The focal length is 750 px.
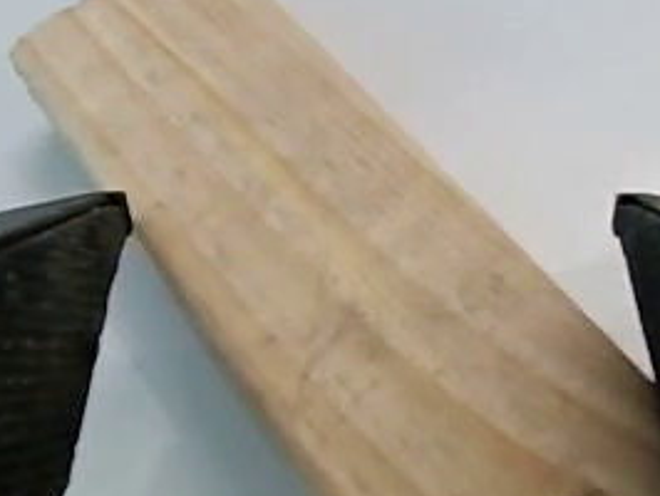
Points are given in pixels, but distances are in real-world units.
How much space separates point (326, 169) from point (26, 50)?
5.5 centimetres

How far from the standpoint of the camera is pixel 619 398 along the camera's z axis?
0.084m

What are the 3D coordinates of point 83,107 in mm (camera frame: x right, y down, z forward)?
(-37, -21, 113)

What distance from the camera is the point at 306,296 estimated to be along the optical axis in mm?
95

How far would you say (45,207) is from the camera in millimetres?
85

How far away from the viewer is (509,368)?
88 millimetres

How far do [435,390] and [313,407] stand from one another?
14mm

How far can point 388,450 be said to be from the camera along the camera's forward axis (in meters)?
0.086

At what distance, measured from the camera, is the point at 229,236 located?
0.100 metres

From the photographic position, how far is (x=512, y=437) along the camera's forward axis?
0.083 m

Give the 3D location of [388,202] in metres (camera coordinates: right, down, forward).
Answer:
(0.008, -0.006, 0.100)

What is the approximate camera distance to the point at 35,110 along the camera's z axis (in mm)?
134

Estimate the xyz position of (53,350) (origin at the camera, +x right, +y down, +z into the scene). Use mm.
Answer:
(-28, 10, 81)

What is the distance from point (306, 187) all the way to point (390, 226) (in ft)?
0.043

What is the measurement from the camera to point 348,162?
0.338 ft
